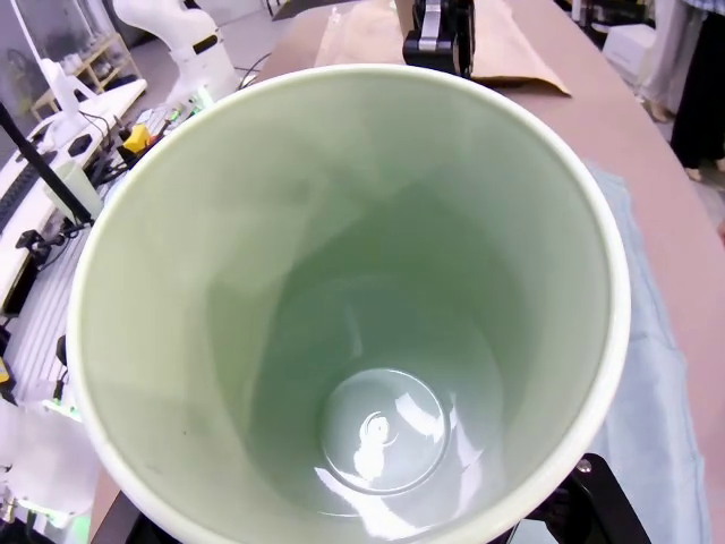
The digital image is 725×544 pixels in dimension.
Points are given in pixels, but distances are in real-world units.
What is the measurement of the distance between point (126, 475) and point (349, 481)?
4.48 inches

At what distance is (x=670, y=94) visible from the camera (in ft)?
5.345

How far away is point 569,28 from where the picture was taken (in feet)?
1.980

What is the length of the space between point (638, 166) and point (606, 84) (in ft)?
0.630

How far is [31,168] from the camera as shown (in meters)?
0.809

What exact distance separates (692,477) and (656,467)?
0.053 m

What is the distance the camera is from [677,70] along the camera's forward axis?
1.461 meters

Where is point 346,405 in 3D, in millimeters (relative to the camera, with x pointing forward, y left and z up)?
(175, 10, -54)

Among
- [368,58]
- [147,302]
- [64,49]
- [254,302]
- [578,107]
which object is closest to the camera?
[147,302]

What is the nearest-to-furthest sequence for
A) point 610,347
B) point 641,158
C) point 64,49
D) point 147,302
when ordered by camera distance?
point 610,347 < point 147,302 < point 641,158 < point 64,49

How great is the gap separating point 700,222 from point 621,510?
39.9cm

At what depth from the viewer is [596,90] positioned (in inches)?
18.64

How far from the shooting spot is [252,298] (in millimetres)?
137

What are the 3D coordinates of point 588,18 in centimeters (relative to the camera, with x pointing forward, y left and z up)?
(221.3, -158.2, 188.3)

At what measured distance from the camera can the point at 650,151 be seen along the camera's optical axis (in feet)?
1.288

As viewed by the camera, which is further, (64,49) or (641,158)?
(64,49)

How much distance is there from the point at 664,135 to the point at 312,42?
1925 millimetres

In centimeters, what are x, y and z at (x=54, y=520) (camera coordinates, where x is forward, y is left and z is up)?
(34.9, 40.3, -30.8)

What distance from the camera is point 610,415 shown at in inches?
9.38

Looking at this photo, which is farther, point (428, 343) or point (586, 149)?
point (586, 149)

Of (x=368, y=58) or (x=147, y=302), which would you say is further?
(x=368, y=58)

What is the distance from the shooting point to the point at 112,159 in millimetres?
770

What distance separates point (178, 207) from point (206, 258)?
0.019 m
